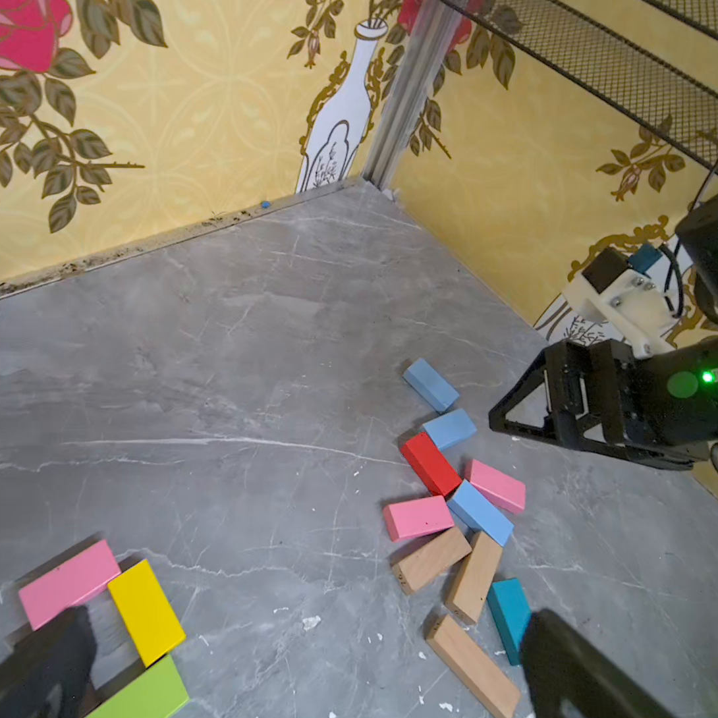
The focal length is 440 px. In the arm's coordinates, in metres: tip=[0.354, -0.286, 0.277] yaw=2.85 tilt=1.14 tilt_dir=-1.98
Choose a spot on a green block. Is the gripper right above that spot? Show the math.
Green block: at (134, 712)
Spot straight below the gripper: (198, 707)
Error right in the picture ≈ -0.041 m
Error up in the picture ≈ -0.003 m
Picture right, in the arm's axes = (cos(yaw), sin(yaw)) = (cos(2.85), sin(2.85)) = (-0.958, 0.287)
Picture up, in the arm's axes = (-sin(yaw), cos(yaw)) = (-0.287, -0.958)
Move = error right × picture right + error up × picture up = -0.041 × (-0.958, 0.287) + (-0.003) × (-0.287, -0.958) = (0.040, -0.009) m
New position = tip + move = (0.354, -0.286) + (0.040, -0.009) = (0.394, -0.295) m
Length of the move = √(0.040² + (-0.009)²) = 0.041 m
Lined up (within 0.02 m)? 0.041 ≥ 0.02, so no
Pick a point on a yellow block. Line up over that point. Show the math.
Yellow block: at (146, 611)
Spot straight below the gripper: (198, 707)
Error right in the picture ≈ -0.045 m
Error up in the picture ≈ 0.051 m
Picture right, in the arm's axes = (cos(yaw), sin(yaw)) = (cos(2.85), sin(2.85)) = (-0.958, 0.287)
Picture up, in the arm's axes = (-sin(yaw), cos(yaw)) = (-0.287, -0.958)
Move = error right × picture right + error up × picture up = -0.045 × (-0.958, 0.287) + 0.051 × (-0.287, -0.958) = (0.028, -0.062) m
New position = tip + move = (0.354, -0.286) + (0.028, -0.062) = (0.382, -0.348) m
Length of the move = √(0.028² + (-0.062)²) = 0.068 m
Lined up before the move (within 0.02 m)? 0.068 ≥ 0.02, so no
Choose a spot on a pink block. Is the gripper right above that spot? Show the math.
Pink block: at (69, 583)
Spot straight below the gripper: (198, 707)
Error right in the picture ≈ -0.099 m
Error up in the picture ≈ 0.064 m
Picture right, in the arm's axes = (cos(yaw), sin(yaw)) = (cos(2.85), sin(2.85)) = (-0.958, 0.287)
Picture up, in the arm's axes = (-sin(yaw), cos(yaw)) = (-0.287, -0.958)
Move = error right × picture right + error up × picture up = -0.099 × (-0.958, 0.287) + 0.064 × (-0.287, -0.958) = (0.076, -0.090) m
New position = tip + move = (0.354, -0.286) + (0.076, -0.090) = (0.430, -0.376) m
Length of the move = √(0.076² + (-0.090)²) = 0.118 m
Lined up (within 0.02 m)? 0.118 ≥ 0.02, so no
